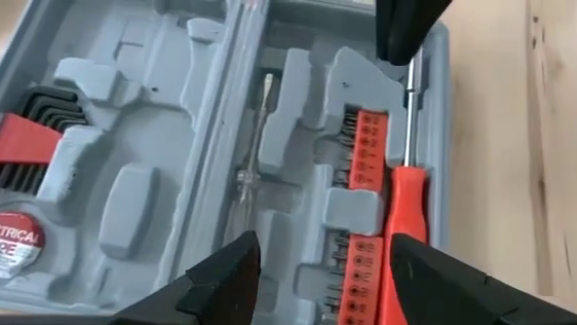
If this image were split down the middle into two tiles, which tile would hold the part of the tool case near (129, 73), left or right? left
Suppose a sheet of paper hides the photo's left half. Would most of the tool case near (129, 73) be hidden? yes
